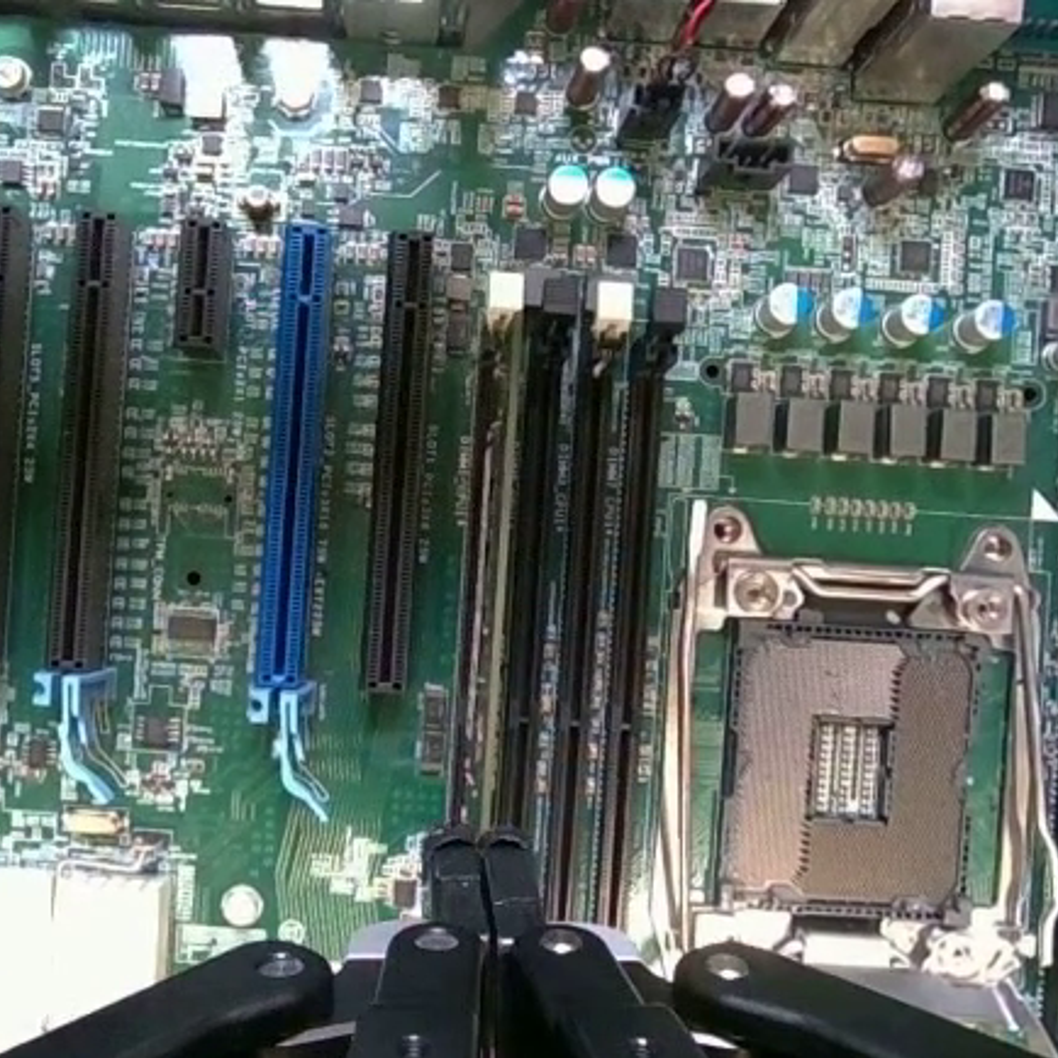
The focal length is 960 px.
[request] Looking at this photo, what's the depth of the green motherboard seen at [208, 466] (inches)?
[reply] Around 7.7 in.
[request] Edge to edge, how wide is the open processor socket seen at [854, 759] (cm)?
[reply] Maybe 7.6 cm.
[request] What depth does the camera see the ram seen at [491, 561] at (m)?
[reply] About 0.193 m.
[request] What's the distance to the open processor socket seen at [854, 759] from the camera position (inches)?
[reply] Approximately 7.6 in.
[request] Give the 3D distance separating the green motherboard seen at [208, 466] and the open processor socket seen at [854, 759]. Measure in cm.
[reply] approx 14.4 cm
